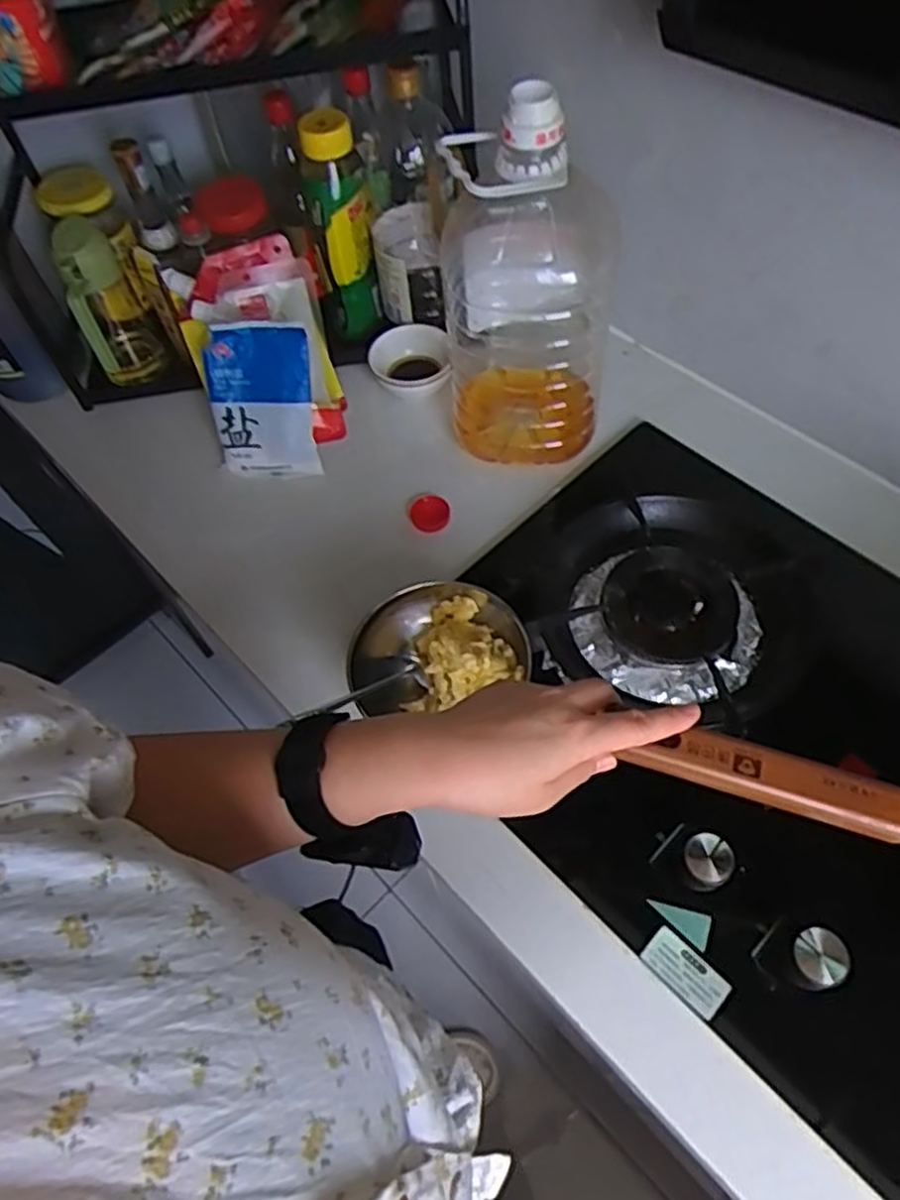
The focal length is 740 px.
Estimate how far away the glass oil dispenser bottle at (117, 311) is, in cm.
90.8
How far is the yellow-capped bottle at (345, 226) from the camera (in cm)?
86.8
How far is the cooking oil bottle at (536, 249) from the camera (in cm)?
70.8
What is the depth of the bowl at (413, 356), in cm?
88.5
